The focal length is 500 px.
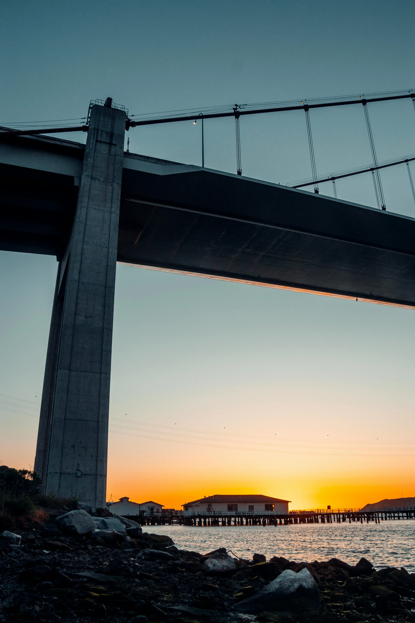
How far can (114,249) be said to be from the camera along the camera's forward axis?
70.2ft

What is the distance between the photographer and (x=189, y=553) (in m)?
13.9

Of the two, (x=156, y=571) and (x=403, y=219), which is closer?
(x=156, y=571)

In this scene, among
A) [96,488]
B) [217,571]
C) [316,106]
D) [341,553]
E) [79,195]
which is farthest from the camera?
[316,106]

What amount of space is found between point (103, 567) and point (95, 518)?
5.41m

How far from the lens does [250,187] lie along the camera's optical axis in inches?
1024

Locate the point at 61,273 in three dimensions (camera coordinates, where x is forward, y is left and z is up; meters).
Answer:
(28.05, 8.21, 2.14)

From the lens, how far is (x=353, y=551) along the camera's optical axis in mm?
28203

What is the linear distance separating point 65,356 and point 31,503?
722 cm

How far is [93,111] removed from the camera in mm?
22953

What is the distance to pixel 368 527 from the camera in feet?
237

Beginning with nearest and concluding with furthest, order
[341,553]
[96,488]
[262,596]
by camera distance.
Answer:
[262,596]
[96,488]
[341,553]

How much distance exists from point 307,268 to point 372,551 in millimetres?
18180

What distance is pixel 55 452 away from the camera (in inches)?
704

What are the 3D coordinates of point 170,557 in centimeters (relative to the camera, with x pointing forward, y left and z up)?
(1195, 89, -590)

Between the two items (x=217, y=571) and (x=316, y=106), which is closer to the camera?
(x=217, y=571)

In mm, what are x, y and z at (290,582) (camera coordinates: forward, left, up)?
(9875, -1642, -5355)

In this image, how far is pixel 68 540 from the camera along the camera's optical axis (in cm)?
1113

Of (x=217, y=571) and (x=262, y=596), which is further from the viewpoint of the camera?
(x=217, y=571)

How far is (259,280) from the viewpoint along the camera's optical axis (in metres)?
36.6

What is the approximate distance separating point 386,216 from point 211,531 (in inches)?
1956

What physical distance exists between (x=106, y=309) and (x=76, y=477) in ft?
21.2

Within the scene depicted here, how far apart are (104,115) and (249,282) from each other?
1723 cm
